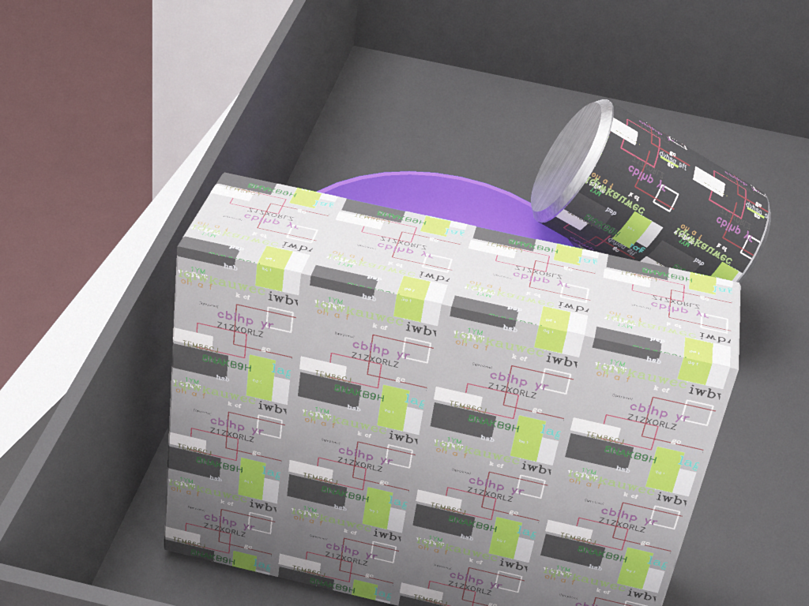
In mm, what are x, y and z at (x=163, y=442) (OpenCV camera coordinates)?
(-118, 68, 729)

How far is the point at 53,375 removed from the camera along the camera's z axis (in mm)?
762

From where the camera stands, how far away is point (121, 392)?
63.7cm

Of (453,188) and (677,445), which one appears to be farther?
(453,188)

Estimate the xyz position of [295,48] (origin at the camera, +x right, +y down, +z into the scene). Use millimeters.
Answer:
(-62, -144, 844)

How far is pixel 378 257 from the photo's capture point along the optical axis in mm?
588

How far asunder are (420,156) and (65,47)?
1950 millimetres

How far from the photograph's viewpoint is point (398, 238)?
0.601 metres

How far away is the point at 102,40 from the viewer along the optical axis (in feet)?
9.123

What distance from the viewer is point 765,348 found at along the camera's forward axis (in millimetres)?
835

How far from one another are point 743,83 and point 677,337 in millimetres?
471

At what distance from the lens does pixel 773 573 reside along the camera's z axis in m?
0.707

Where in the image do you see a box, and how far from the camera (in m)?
[436, 404], 0.595 m

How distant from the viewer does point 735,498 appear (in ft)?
2.435

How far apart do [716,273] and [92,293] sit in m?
0.335

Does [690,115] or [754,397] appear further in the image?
[690,115]

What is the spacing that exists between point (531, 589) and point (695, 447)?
107 millimetres

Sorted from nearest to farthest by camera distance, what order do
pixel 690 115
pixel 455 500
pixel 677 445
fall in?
1. pixel 677 445
2. pixel 455 500
3. pixel 690 115
